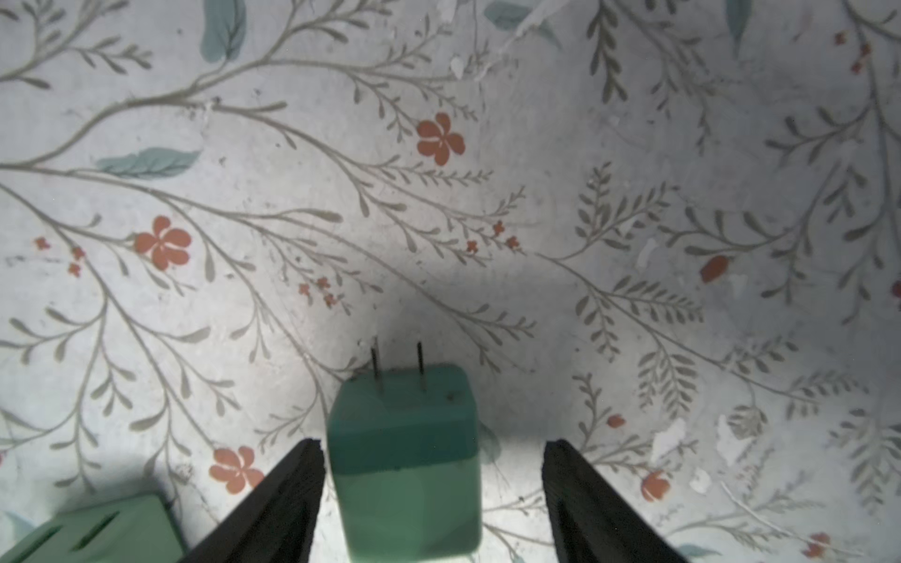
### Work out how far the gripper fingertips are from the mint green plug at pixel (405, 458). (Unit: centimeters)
It measures 1.7 centimeters.

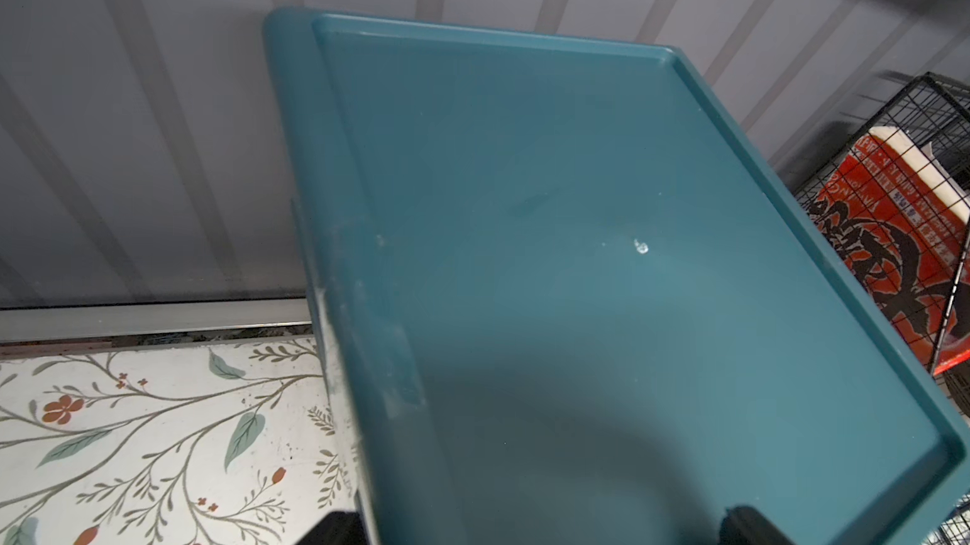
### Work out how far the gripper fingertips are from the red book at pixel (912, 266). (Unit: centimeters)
It measures 32.1 centimeters.

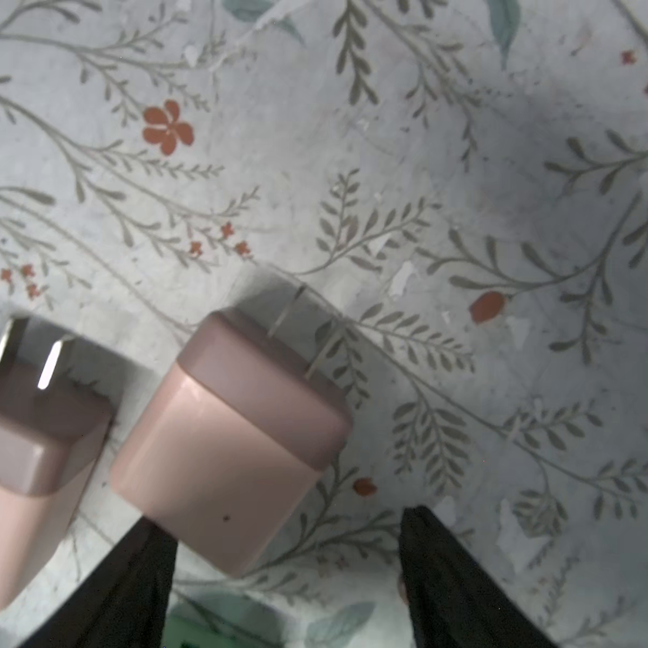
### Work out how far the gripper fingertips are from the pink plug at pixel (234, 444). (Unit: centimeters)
It measures 3.2 centimeters.

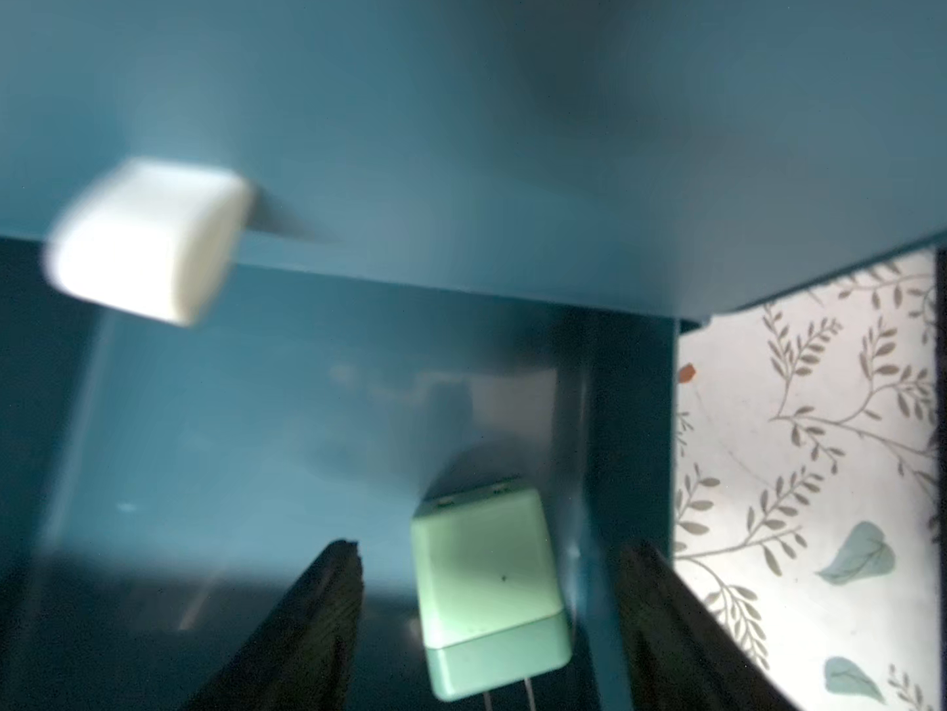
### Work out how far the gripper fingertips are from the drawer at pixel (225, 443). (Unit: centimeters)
It measures 10.9 centimeters.

